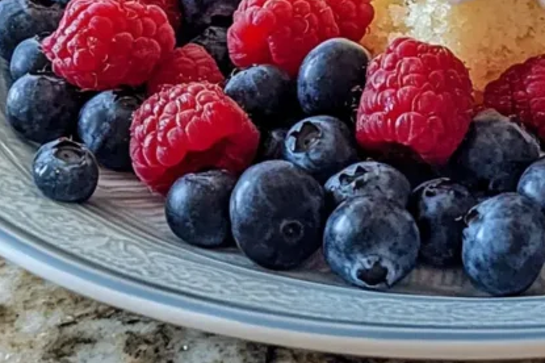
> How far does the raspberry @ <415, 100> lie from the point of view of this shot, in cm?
34.8
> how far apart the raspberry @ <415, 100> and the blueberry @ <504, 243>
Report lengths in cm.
3.8
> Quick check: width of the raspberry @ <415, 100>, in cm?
1.9
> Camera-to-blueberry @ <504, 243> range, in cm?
32.0
